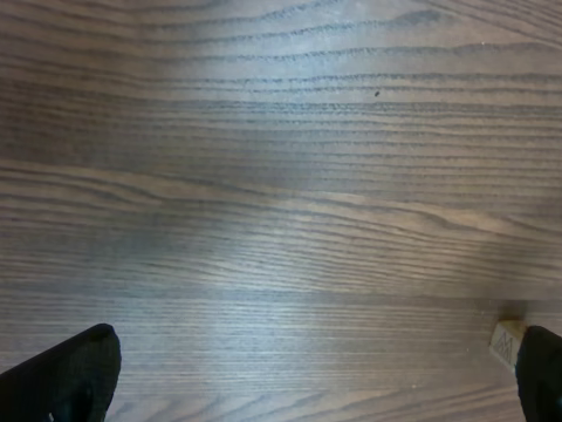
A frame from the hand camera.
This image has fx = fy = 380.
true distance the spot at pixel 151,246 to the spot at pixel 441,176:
19.5 cm
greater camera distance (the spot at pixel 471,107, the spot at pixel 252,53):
the spot at pixel 471,107
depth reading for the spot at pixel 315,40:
21.2 cm
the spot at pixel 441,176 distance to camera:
25.5 cm
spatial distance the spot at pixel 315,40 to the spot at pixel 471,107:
11.4 cm
